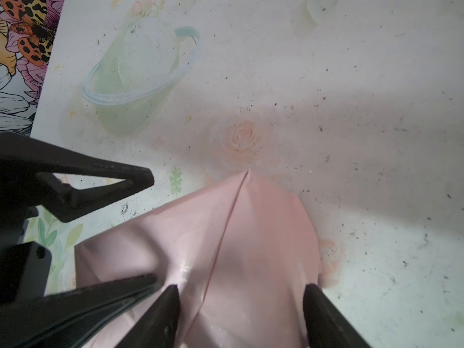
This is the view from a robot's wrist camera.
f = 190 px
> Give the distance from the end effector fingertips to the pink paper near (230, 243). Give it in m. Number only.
0.027
